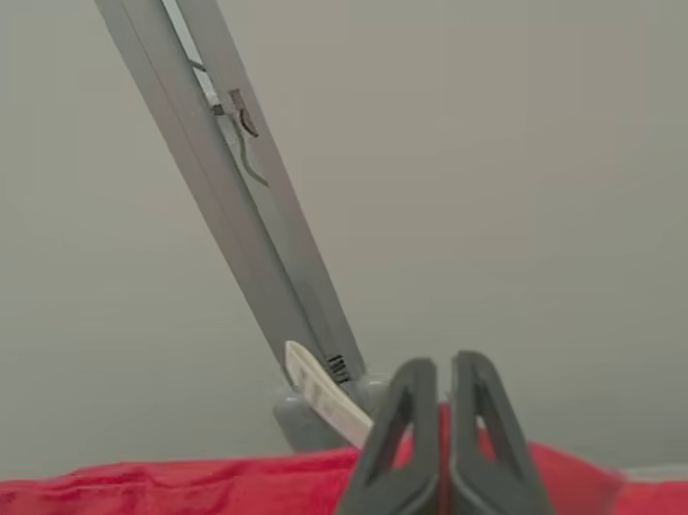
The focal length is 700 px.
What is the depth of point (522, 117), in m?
0.441
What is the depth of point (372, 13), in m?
0.422
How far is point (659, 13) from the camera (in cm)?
39.0
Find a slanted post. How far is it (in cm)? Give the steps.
Position in the image: (169, 79)
Endpoints: (137, 85), (235, 43)
Size in pixels = √((235 − 137)² + (85 − 43)²) = 107 px
Actual size ≈ 7.4 cm
Depth = focal length × actual size / size in pixels = 700 × 7.4 / 107 = 48.4 cm
